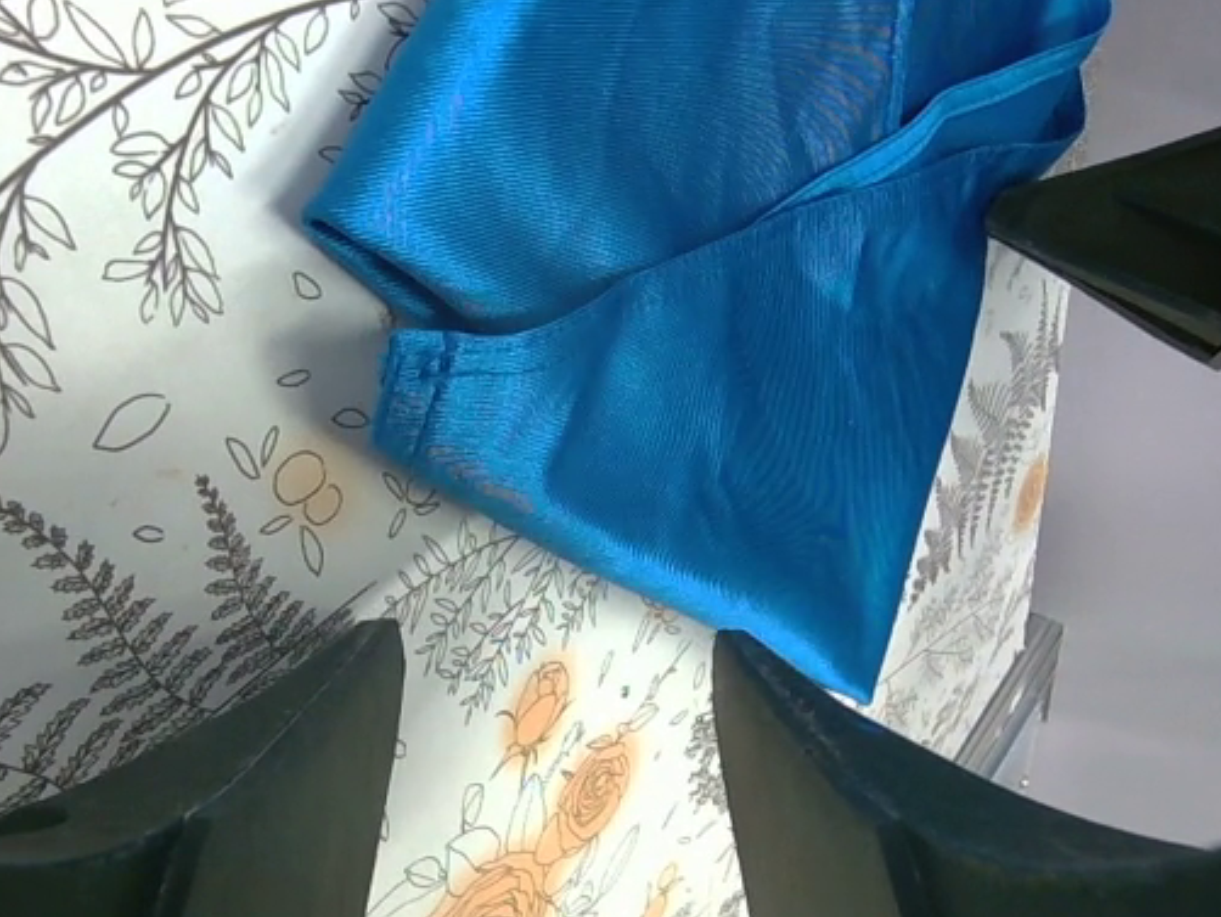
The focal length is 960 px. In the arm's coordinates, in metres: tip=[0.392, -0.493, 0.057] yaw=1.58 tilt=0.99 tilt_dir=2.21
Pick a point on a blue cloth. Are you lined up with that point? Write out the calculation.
Blue cloth: at (665, 188)
Spot straight below the gripper: (423, 596)
Gap right in the picture ≈ 0.050 m
Gap up in the picture ≈ 0.067 m
Picture right, in the arm's axes = (cos(yaw), sin(yaw)) = (cos(1.58), sin(1.58)) = (-0.009, 1.000)
Picture up, in the arm's axes = (-sin(yaw), cos(yaw)) = (-1.000, -0.009)
Move = gap right * picture right + gap up * picture up = 0.050 * (-0.009, 1.000) + 0.067 * (-1.000, -0.009) = (-0.067, 0.049) m
New position = tip + move = (0.392, -0.493) + (-0.067, 0.049) = (0.325, -0.444) m
Length of the move = sqrt((-0.067)^2 + 0.049^2) = 0.083 m
Lined up (within 0.02 m)? 0.083 >= 0.02, so no
